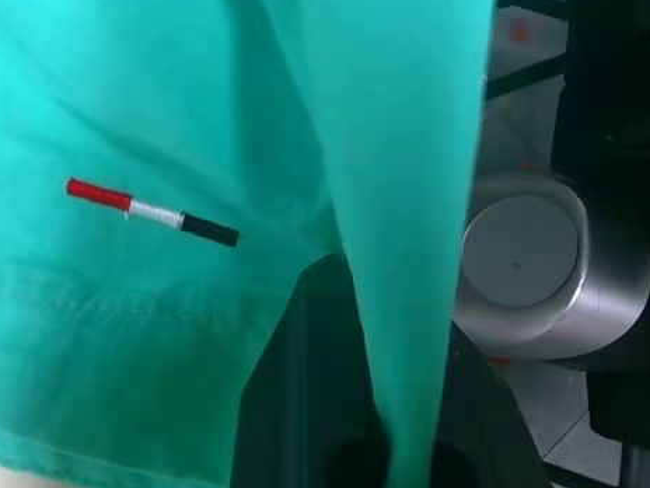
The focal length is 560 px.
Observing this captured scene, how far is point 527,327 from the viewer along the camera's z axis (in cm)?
27.5

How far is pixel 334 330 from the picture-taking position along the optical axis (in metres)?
0.07

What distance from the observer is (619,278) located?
0.876 feet

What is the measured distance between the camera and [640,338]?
0.905 feet

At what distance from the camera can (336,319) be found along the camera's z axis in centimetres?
7.0

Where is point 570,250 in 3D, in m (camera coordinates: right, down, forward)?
(0.117, 0.003, 0.267)

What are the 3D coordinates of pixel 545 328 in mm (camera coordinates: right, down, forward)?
(107, 41, 272)

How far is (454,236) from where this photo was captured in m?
0.07

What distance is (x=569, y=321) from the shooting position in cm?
26.9

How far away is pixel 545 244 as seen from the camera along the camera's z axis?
0.27m

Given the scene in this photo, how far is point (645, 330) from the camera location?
275 millimetres
